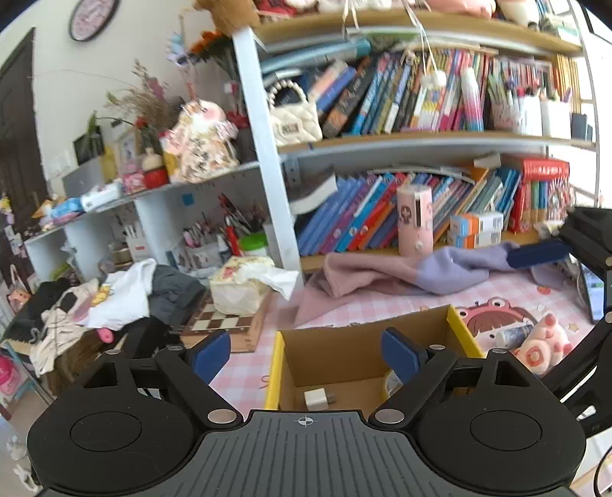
1. Is the pink checked tablecloth seen at column 344, row 312 located more distant from the camera compared to the yellow cardboard box seen at column 274, row 376? (Y/N)
Y
2. How far away from the viewer does the pink plush pig seen at column 543, row 346 sit? Give it in meters.
0.287 m
3. What's the distance between the spot at pixel column 141, row 255 and the pink plush pig seen at column 543, row 346? Give it in meters.
1.001 m
